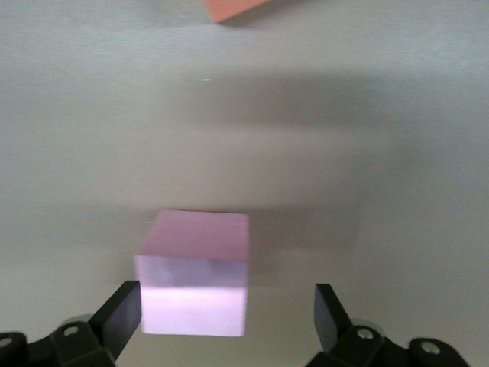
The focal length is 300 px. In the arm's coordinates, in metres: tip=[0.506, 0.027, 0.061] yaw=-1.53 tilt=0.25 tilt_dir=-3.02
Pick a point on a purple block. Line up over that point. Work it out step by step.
Purple block: at (192, 258)
Going straight down, the gripper lands at: (229, 285)
Gap right in the image ≈ -0.020 m
Gap up in the image ≈ 0.020 m
Image right, in the arm's axes = (cos(yaw), sin(yaw)) = (cos(-1.53), sin(-1.53)) = (0.041, -0.999)
Image up, in the arm's axes = (-sin(yaw), cos(yaw)) = (0.999, 0.041)
Move = gap right × image right + gap up × image up = -0.020 × (0.041, -0.999) + 0.020 × (0.999, 0.041) = (0.019, 0.021) m
New position = tip + move = (0.506, 0.027) + (0.019, 0.021) = (0.525, 0.048) m
Distance to move = √(0.019² + 0.021²) = 0.028 m
Already lined up (within 0.02 m)? 0.028 ≥ 0.02, so no
